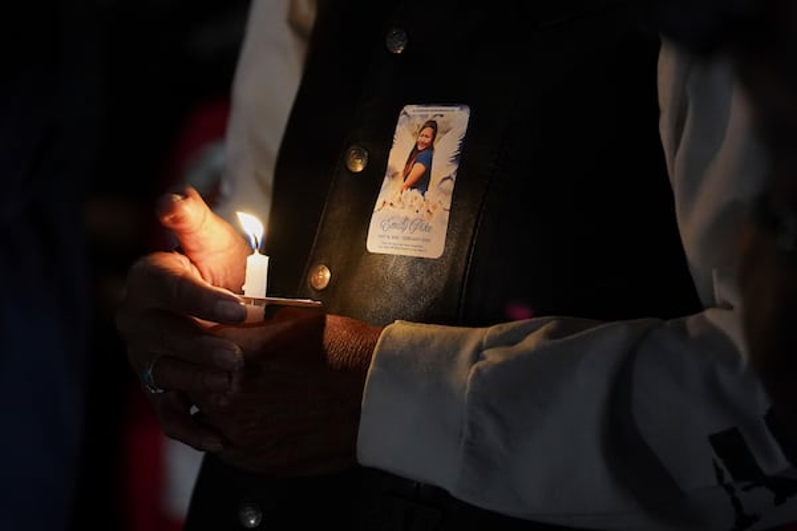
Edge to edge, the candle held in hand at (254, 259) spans 1.4 cm.
